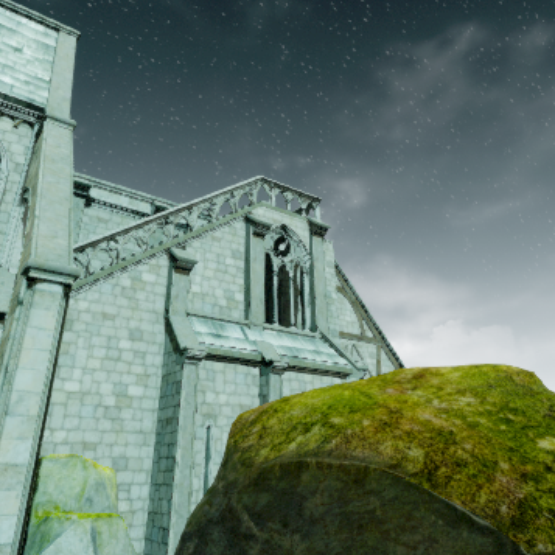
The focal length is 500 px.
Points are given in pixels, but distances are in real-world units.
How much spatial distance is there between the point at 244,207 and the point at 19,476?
13.8 meters

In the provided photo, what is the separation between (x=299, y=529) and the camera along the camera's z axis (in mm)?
3947

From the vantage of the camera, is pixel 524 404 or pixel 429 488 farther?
pixel 524 404

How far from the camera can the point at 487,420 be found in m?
4.55

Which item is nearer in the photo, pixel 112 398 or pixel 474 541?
pixel 474 541

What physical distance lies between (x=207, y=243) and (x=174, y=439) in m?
7.18

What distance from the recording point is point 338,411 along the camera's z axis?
5.06m

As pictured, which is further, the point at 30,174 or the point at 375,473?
the point at 30,174

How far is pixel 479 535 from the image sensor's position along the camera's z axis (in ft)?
10.4

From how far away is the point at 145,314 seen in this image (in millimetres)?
16459

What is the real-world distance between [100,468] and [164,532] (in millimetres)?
3881

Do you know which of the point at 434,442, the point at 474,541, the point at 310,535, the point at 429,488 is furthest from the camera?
the point at 434,442

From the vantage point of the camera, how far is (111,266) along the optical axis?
16.2 meters

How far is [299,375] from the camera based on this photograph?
18.3m

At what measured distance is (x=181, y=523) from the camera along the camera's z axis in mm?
13840

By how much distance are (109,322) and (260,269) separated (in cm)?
608

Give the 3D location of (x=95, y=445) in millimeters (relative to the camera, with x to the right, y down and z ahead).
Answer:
(-5068, 4572, 14552)

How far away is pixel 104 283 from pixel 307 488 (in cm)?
1317

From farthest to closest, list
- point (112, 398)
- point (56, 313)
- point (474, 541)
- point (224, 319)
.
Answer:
point (224, 319) → point (112, 398) → point (56, 313) → point (474, 541)

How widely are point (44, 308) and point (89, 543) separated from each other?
407 centimetres

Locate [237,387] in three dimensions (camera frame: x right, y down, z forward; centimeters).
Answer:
(-130, 344, 1660)

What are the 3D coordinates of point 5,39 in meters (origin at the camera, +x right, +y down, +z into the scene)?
(-9.72, -8.52, 16.76)

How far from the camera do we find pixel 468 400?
499 cm
